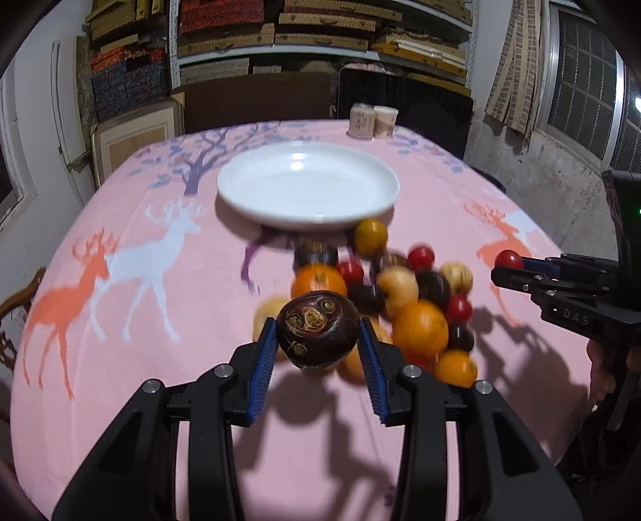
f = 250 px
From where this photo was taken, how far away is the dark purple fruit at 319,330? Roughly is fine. About 10 centimeters from the camera.
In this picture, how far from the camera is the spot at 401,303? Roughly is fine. The depth is 19 centimeters.
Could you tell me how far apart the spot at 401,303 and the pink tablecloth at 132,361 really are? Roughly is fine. Around 23 centimeters, point to point.
